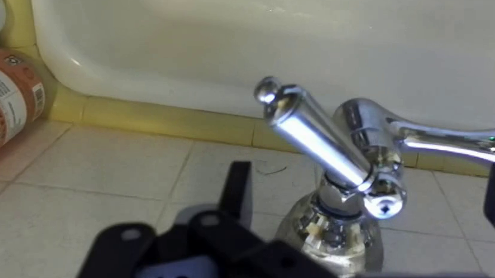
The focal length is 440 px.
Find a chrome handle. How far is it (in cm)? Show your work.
Pixel: (297, 118)
Opposite edges: (299, 149), (330, 118)
Span in the image = √((330 - 299)² + (149 - 118)²) = 44 px
Real span ≈ 1.8 cm
Depth = focal length · real span / span in the image = 440 · 1.8 / 44 = 18.0 cm
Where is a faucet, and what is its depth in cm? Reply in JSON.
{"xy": [326, 228], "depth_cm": 26.4}
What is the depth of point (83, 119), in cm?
38.5
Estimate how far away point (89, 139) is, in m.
0.364
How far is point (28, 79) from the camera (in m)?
0.339
